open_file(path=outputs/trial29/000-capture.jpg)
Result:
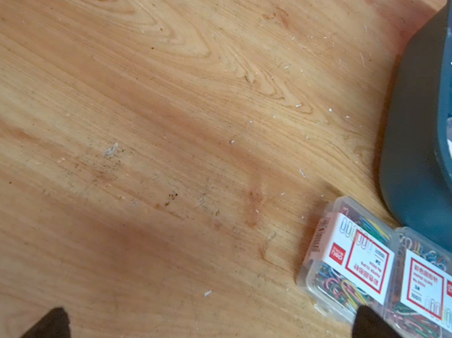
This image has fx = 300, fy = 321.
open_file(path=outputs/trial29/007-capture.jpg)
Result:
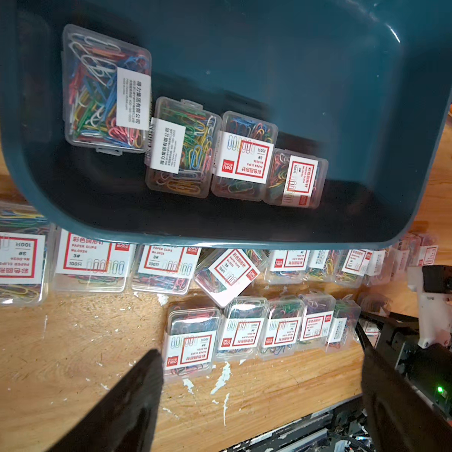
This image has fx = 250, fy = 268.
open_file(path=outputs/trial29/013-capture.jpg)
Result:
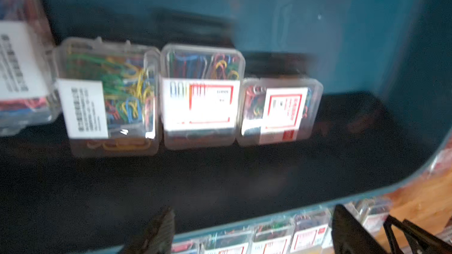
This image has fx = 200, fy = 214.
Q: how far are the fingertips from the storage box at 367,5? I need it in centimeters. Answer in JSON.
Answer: {"answer_cm": 18.0}
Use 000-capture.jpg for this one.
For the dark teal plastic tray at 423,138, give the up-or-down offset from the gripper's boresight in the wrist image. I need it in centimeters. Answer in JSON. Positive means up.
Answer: {"up_cm": 0.8}
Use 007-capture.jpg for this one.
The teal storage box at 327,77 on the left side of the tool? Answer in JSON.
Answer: {"answer": false}
